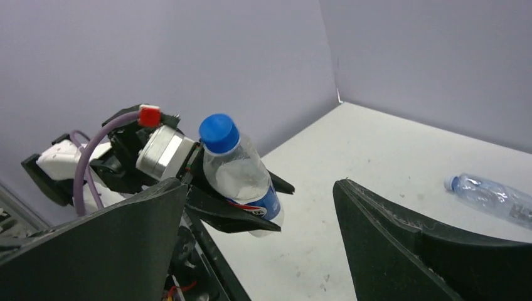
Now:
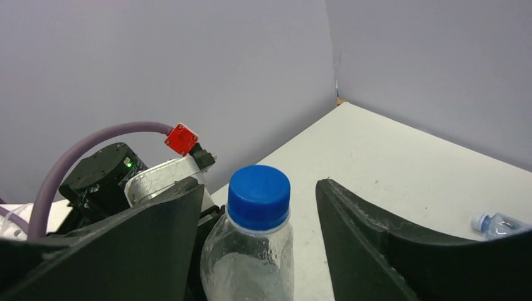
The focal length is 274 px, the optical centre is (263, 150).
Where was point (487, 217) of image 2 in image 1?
[456, 177]
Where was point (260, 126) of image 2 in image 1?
[269, 122]
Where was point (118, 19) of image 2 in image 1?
[158, 33]
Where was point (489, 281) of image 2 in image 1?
on the gripper
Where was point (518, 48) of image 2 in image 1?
[470, 41]
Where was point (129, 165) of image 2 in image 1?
moved
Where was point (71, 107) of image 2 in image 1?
[122, 100]
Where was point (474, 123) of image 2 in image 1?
[450, 108]
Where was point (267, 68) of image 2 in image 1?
[274, 72]
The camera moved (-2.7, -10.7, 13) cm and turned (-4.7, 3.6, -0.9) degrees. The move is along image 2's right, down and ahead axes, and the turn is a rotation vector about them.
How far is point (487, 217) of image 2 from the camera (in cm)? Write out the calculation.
Match in image 1: (456, 177)
Lens distortion: small
Without the rotation = (456, 177) rotated by (4.7, -3.6, 0.9) degrees = (430, 157)
Disparity in y = 157 − 217 = -60 px
Pixels from centre = 157 − 150 = 7 px
Depth = (focal length × move down − pixels from centre × move ahead) / disparity = (274 × (-10.7) − 7 × 13) / (-60) = (-2931.8 − 91) / (-60) = -3022.8 / (-60) = 50.4 cm
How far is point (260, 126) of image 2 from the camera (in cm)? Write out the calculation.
Match in image 1: (269, 122)
Lens distortion: small
Without the rotation = (269, 122) rotated by (4.7, -3.6, 0.9) degrees = (252, 99)
Disparity in y = 99 − 126 = -27 px
Pixels from centre = 99 − 150 = -51 px
Depth = (focal length × move down − pixels from centre × move ahead) / disparity = (274 × (-10.7) − (-51) × 13) / (-27) = (-2931.8 − (-663)) / (-27) = -2268.8 / (-27) = 84.0 cm
